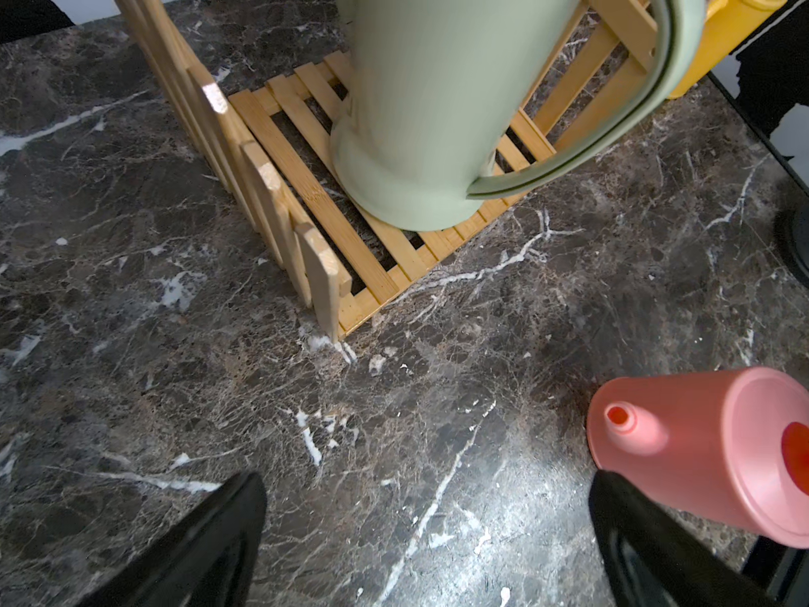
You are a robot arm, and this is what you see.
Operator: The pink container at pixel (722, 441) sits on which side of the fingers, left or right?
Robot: Right
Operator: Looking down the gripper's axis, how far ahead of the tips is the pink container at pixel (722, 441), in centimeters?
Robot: Approx. 7.7 centimeters
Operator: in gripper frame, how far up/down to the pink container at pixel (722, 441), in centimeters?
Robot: Down 7.2 centimeters
